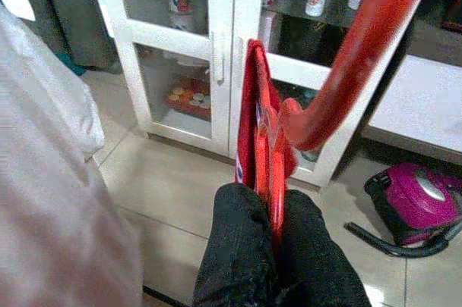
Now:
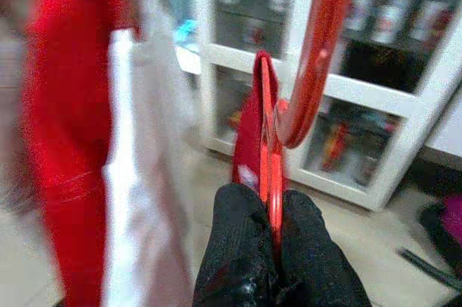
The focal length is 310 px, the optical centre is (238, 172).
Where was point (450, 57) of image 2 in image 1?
hidden
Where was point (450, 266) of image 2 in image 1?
[392, 235]
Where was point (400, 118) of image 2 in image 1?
hidden
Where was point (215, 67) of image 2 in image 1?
[138, 46]
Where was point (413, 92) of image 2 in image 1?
hidden
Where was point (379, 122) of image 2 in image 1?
hidden
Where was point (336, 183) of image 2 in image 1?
hidden
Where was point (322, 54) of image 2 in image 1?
moved
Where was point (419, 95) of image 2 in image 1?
hidden
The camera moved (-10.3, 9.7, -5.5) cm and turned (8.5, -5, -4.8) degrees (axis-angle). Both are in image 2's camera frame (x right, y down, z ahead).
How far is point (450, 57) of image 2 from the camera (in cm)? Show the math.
Same point in image 1: hidden, so can't triangulate
Estimated depth ≈ 67.2 cm
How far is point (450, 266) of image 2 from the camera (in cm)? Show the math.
Same point in image 1: (392, 235)
Lens distortion: small
With the camera's turn undone = (392, 235) rotated by (-8.5, 5, 4.8) degrees = (427, 305)
Parallax in y = 305 - 266 = 39 px
Pixels from centre = 305 - 172 = 133 px
Depth = (focal length · move down - pixels from centre · move ahead) / parallax = (310 · 9.7 - 133 · (-5.5)) / 39 = (3007 - (-731.5)) / 39 = 3738.5 / 39 = 95.9 cm
